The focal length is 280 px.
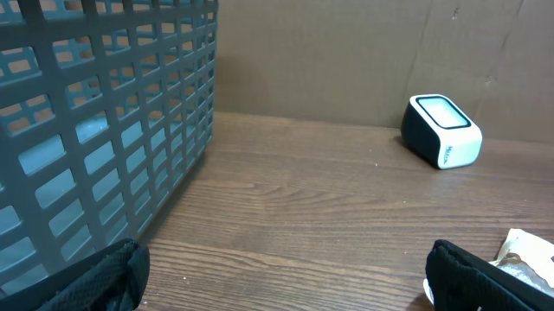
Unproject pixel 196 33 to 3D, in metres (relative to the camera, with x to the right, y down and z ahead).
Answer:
(-0.087, -0.133, 0.301)

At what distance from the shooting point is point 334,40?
0.536 metres

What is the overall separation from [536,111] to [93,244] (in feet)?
2.419

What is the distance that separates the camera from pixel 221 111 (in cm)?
64.7

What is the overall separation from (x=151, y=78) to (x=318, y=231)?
0.241 meters

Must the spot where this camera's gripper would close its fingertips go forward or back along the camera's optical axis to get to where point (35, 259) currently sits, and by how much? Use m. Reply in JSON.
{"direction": "forward", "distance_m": 0.056}

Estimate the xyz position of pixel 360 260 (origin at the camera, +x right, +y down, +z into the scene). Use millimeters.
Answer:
(89, 112, 301)

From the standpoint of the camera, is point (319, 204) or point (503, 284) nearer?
point (503, 284)

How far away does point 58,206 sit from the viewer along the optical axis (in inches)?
6.25

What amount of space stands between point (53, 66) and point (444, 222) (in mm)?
412

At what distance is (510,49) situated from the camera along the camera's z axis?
49.9cm

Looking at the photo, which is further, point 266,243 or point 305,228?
point 305,228

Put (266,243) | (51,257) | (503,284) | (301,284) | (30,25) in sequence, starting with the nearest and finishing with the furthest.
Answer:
(503,284) < (30,25) < (51,257) < (301,284) < (266,243)

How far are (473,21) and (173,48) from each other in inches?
20.12

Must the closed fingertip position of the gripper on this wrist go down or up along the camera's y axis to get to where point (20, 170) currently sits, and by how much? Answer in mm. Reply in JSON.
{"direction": "up", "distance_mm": 27}

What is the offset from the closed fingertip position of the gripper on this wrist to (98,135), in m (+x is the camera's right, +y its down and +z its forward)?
(-0.112, -0.047, 0.081)

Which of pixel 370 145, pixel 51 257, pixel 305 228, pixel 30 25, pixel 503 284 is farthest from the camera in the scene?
pixel 370 145

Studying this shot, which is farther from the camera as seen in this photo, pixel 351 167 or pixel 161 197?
pixel 351 167

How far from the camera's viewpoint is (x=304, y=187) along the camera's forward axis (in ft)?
1.339

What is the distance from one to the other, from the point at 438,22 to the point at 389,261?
0.434 metres

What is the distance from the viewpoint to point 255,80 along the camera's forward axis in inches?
23.62

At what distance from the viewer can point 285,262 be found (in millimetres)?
296

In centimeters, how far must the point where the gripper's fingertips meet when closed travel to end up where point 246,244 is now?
23.0

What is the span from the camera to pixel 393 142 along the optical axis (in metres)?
0.548

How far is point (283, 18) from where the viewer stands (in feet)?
1.745

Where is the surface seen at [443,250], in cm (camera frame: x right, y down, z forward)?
(5.1, 2.9, 8.6)

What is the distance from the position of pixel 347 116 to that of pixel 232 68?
0.266m
